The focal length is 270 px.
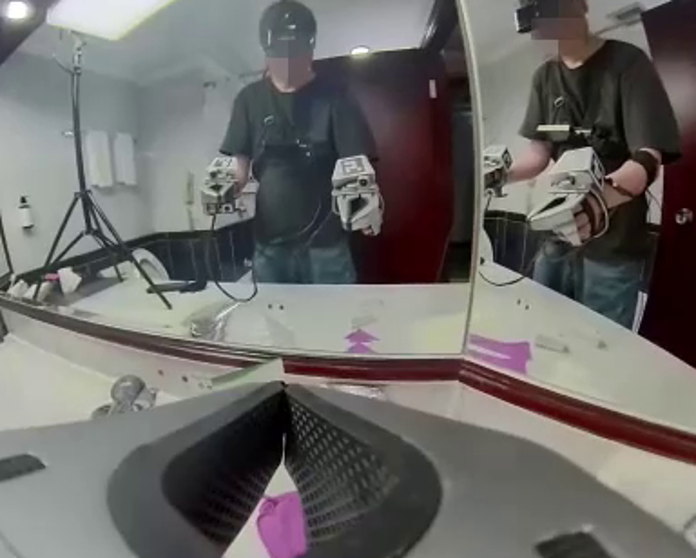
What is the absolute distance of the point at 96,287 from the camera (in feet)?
3.043

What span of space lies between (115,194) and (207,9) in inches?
52.22

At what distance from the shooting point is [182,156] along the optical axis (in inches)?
63.47

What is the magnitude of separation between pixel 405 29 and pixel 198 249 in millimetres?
2119

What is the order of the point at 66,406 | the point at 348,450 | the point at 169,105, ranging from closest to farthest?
1. the point at 348,450
2. the point at 66,406
3. the point at 169,105

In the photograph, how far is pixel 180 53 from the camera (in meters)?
1.229

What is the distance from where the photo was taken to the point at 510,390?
1.017 feet

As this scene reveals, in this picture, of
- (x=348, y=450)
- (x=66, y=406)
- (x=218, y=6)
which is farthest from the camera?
(x=218, y=6)

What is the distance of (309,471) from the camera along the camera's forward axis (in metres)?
0.092

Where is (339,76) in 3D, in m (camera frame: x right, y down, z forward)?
(0.000, -1.153, 1.328)

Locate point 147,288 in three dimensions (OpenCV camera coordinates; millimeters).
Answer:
(-808, 62, 927)

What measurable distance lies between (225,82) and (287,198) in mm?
1653

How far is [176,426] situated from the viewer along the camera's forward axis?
64mm

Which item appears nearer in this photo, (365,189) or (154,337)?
(154,337)

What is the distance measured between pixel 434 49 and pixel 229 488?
5.890ft

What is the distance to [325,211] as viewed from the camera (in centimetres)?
87.4

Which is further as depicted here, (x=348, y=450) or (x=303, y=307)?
(x=303, y=307)

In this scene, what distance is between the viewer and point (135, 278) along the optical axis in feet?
3.453

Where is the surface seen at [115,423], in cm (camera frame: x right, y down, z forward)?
(-6.3, 4.4, 5.6)

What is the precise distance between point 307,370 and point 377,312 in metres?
0.424

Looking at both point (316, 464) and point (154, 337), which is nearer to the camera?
point (316, 464)

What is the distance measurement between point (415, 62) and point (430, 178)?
68.9 cm

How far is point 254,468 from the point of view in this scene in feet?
0.277
